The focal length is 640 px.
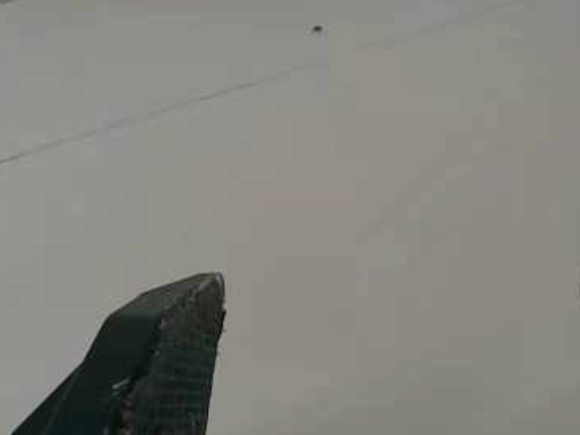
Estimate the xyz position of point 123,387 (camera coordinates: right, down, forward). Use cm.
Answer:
(-1.7, 1.8, 6.9)

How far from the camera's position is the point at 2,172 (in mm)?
282

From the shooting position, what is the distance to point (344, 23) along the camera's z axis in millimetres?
339

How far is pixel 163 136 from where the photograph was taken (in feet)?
0.917

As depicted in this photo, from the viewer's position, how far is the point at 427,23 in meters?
0.321

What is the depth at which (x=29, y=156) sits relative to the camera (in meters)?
0.289

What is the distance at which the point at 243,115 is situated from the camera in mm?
281

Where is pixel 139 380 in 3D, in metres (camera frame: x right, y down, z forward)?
(-0.016, 0.017, 0.070)

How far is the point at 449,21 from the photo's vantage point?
0.318 metres

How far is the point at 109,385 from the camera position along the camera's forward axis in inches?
2.73

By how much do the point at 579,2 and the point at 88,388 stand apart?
1.045 ft

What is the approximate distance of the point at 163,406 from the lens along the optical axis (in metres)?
0.076

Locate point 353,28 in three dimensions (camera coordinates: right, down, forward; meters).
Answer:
(0.033, -0.098, 0.332)
